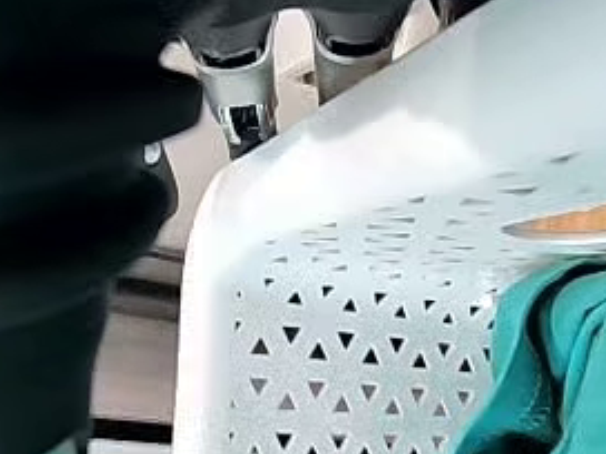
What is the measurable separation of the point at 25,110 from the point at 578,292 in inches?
5.67

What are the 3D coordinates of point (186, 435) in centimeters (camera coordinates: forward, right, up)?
(18.4, -3.1, -5.6)

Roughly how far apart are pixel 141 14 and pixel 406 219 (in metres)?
0.089

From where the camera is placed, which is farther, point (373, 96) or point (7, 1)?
point (373, 96)

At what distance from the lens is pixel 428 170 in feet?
0.417

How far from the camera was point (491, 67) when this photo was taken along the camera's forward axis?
0.361 feet

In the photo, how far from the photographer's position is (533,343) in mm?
210

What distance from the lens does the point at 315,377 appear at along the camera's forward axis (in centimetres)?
19.3

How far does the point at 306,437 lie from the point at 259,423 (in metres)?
0.015

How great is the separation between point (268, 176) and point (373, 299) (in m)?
0.053

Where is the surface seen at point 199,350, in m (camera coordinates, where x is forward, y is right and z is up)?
(0.183, -0.027, -0.033)

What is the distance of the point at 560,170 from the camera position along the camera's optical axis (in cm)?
11.4

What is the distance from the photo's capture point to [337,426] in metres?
0.194

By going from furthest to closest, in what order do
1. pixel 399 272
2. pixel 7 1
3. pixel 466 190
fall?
pixel 399 272 → pixel 466 190 → pixel 7 1

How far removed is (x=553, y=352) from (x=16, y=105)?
17.7 centimetres

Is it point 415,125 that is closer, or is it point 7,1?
point 7,1

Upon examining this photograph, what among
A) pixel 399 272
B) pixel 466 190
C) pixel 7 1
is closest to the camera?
pixel 7 1

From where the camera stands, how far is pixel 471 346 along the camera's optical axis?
22.2 centimetres

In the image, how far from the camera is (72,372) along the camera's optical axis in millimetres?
82

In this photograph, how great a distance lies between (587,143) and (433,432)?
13.7 cm

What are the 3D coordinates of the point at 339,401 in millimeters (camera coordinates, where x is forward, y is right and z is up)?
(195, 10, -50)

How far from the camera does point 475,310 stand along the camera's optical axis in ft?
0.744
